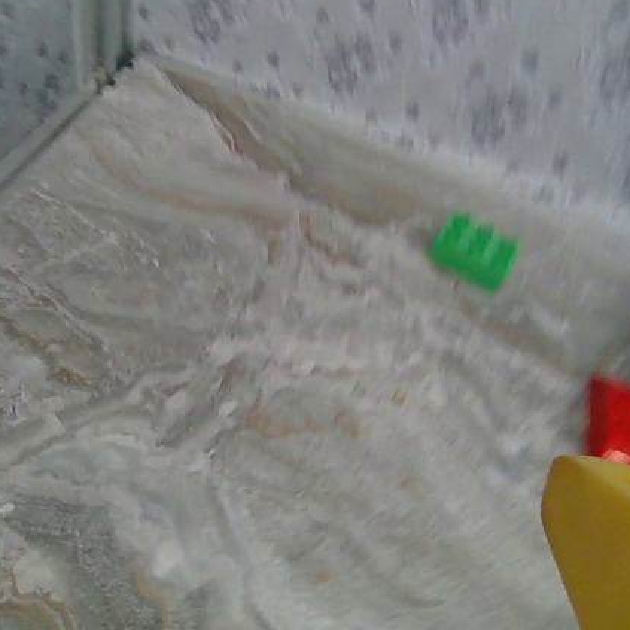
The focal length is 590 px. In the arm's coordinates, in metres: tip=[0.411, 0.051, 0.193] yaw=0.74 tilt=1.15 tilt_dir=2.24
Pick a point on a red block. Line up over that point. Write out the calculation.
Red block: pixel (627, 422)
Going straight down, the gripper lands: below the image
Gap right in the image ≈ 0.220 m
Gap up in the image ≈ 0.100 m
Image right, in the arm's axes = (cos(yaw), sin(yaw)) = (cos(0.74), sin(0.74)) = (0.738, 0.674)
Image up, in the arm's axes = (-sin(yaw), cos(yaw)) = (-0.674, 0.738)
Move = gap right · image right + gap up · image up = 0.220 · (0.738, 0.674) + 0.100 · (-0.674, 0.738) = (0.095, 0.222) m
Goal = tip + move = (0.411, 0.051) + (0.095, 0.222) = (0.506, 0.273) m
Length of the move = √(0.095² + 0.222²) = 0.241 m
Lined up before moving (within 0.02 m)? 0.241 ≥ 0.02, so no
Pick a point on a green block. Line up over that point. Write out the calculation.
Green block: pixel (474, 250)
Going straight down, the gripper lands: below the image
Gap right in the image ≈ 0.166 m
Gap up in the image ≈ 0.210 m
Image right, in the arm's axes = (cos(yaw), sin(yaw)) = (cos(0.74), sin(0.74)) = (0.738, 0.674)
Image up, in the arm's axes = (-sin(yaw), cos(yaw)) = (-0.674, 0.738)
Move = gap right · image right + gap up · image up = 0.166 · (0.738, 0.674) + 0.210 · (-0.674, 0.738) = (-0.019, 0.267) m
Goal = tip + move = (0.411, 0.051) + (-0.019, 0.267) = (0.392, 0.318) m
Length of the move = √((-0.019)² + 0.267²) = 0.268 m
Lined up before moving (within 0.02 m)? 0.268 ≥ 0.02, so no
